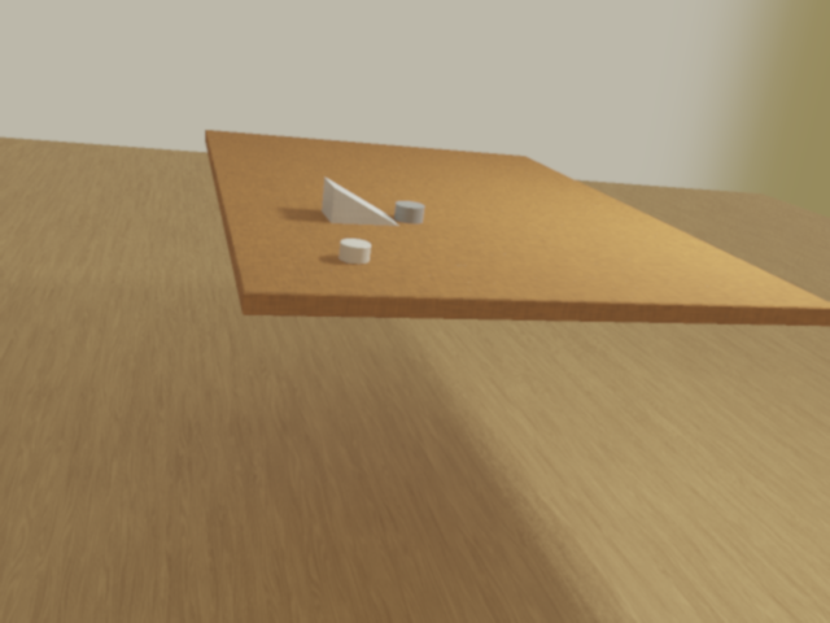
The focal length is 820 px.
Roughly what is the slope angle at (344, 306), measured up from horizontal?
approx. 90°
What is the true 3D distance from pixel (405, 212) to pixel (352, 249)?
approx. 29 centimetres
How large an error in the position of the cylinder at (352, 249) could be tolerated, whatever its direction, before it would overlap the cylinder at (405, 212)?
approx. 24 centimetres
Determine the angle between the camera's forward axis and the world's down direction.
approx. 70°
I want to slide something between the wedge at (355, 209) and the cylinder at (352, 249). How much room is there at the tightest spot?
approx. 18 centimetres
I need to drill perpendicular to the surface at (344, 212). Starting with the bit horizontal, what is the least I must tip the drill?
approx. 0°
